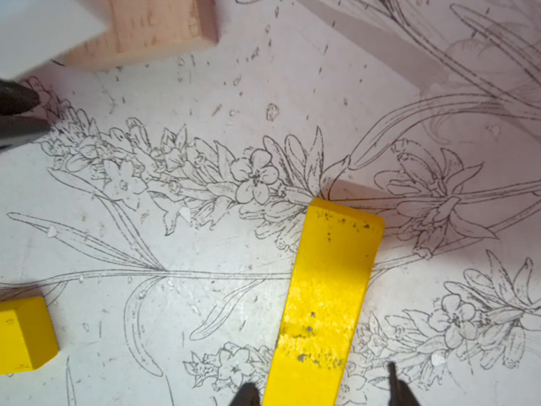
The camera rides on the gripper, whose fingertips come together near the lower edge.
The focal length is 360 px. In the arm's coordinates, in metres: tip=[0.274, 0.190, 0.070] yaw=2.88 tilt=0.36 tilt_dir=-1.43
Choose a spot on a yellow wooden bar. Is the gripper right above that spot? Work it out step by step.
Yellow wooden bar: at (324, 306)
Where the gripper would land: (343, 318)
Offset right in the picture ≈ -0.008 m
Offset up in the picture ≈ 0.004 m
Picture right, in the arm's axes = (cos(yaw), sin(yaw)) = (cos(2.88), sin(2.88)) = (-0.966, 0.259)
Picture up, in the arm's axes = (-sin(yaw), cos(yaw)) = (-0.259, -0.966)
Move = offset right × picture right + offset up × picture up = -0.008 × (-0.966, 0.259) + 0.004 × (-0.259, -0.966) = (0.007, -0.006) m
Goal = tip + move = (0.274, 0.190) + (0.007, -0.006) = (0.281, 0.184) m
Length of the move = √(0.007² + (-0.006)²) = 0.009 m
Lined up (within 0.02 m)? 0.009 < 0.02, so yes
